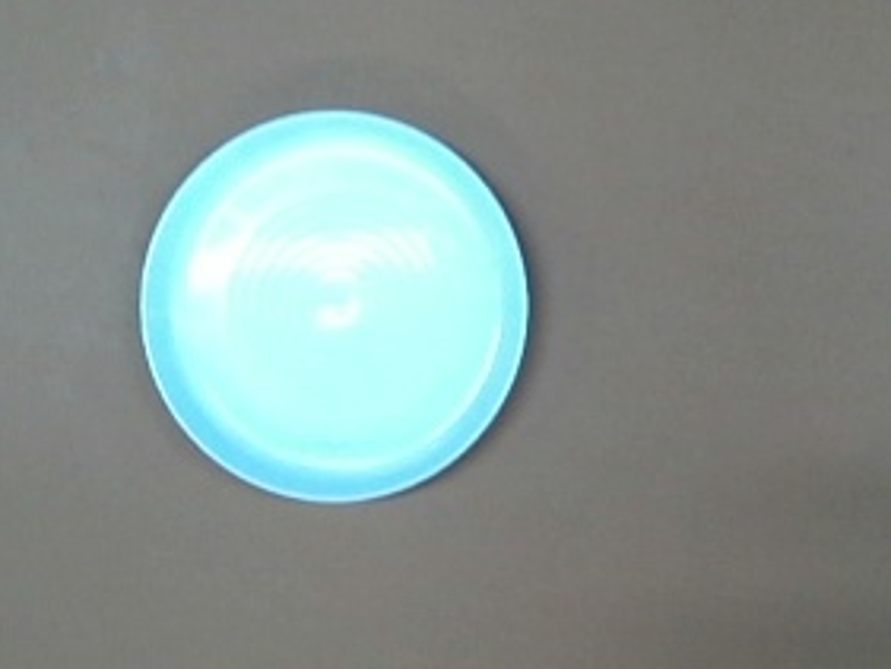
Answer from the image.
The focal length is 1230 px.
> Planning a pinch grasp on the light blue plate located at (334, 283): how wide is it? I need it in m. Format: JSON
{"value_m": 0.186}
